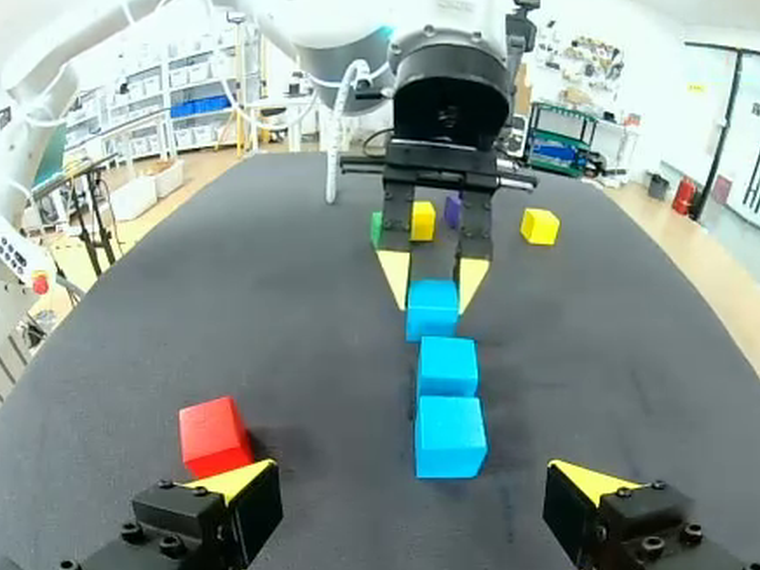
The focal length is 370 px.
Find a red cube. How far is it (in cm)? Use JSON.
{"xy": [211, 429], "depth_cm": 14.3}
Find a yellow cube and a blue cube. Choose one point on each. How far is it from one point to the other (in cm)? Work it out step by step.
Yellow cube: at (541, 223), depth ~ 37.0 cm
Blue cube: at (452, 445), depth ~ 15.7 cm
Offset across the image ~ 20.4 cm
Depth offset = 37.0 - 15.7 = 21.3 cm
Straight-line distance = sqrt(offset across the image**2 + depth offset**2) = sqrt(20.4**2 + 21.3**2) = 29.5 cm
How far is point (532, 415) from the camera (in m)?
0.210
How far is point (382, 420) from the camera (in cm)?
19.7
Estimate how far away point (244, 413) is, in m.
0.188
